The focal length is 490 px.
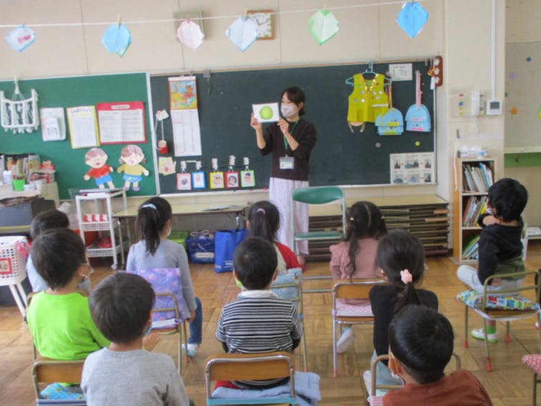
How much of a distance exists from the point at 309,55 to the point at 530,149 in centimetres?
242

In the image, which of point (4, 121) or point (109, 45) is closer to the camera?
point (109, 45)

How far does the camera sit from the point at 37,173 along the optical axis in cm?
507

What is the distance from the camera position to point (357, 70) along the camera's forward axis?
192 inches

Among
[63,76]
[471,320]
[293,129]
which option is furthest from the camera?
[63,76]

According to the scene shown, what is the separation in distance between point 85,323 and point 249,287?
2.00 feet

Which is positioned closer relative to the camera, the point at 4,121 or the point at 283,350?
the point at 283,350

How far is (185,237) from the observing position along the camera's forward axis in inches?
200

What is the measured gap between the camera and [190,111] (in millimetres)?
5032

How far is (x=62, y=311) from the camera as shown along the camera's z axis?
1.79 metres

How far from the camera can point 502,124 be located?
4.49 m

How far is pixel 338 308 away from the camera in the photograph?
2512mm

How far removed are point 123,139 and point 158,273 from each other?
298 cm

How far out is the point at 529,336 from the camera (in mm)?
2921

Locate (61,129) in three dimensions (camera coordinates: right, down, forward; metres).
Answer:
(-2.17, -0.77, 5.16)

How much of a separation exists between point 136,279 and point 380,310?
3.13 ft

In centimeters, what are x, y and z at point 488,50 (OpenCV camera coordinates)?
(202, -140, 439)

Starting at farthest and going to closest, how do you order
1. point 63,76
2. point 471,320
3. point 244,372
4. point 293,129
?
point 63,76 → point 293,129 → point 471,320 → point 244,372

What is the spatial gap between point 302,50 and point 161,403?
417cm

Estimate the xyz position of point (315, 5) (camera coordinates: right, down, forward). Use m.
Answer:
(0.45, -1.99, 4.87)

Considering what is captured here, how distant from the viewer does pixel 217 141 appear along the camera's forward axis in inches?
200

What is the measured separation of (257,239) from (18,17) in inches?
177

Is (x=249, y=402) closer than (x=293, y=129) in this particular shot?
Yes
